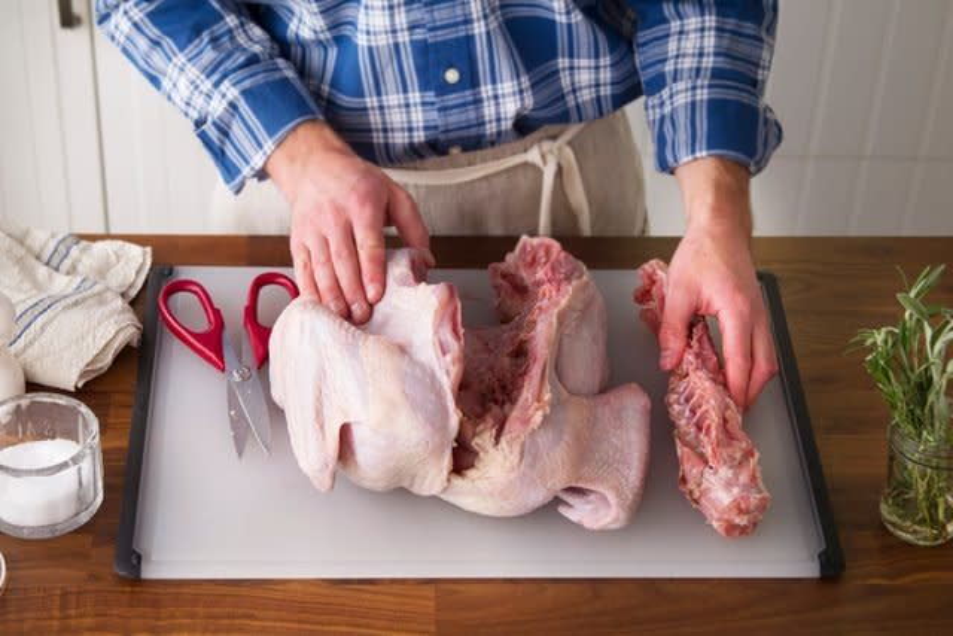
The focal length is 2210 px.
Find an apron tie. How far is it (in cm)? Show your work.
Position in the image: (532, 155)
Opposite edges: (384, 169), (581, 180)
Size in pixels = √((581 - 384)² + (180 - 169)²) = 197 px
Actual size ≈ 17.8 cm
Distance from the camera = focal length × actual size / size in pixels = 2210 × 17.8 / 197 = 199.7 cm
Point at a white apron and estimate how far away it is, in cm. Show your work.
Position in the image: (495, 188)
Opposite edges: (212, 215), (641, 173)
Size in pixels = √((641 - 212)² + (215 - 173)²) = 431 px
Actual size ≈ 39.8 cm
Distance from the camera = focal length × actual size / size in pixels = 2210 × 39.8 / 431 = 204.1 cm
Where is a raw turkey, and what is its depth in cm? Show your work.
Position in the image: (468, 392)
Opposite edges: (271, 365), (646, 419)
Size in pixels = √((646 - 271)² + (419 - 365)²) = 379 px
Actual size ≈ 27.9 cm
Distance from the camera = focal length × actual size / size in pixels = 2210 × 27.9 / 379 = 162.7 cm
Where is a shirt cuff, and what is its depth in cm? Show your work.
Position in the image: (712, 124)
Opposite edges: (648, 118), (781, 130)
Size in pixels = √((781 - 648)² + (130 - 118)²) = 134 px
Actual size ≈ 11.2 cm
Distance from the camera = focal length × actual size / size in pixels = 2210 × 11.2 / 134 = 184.7 cm
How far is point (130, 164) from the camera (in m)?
2.635
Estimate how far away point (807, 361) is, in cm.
182.5
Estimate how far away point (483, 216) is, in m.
2.041
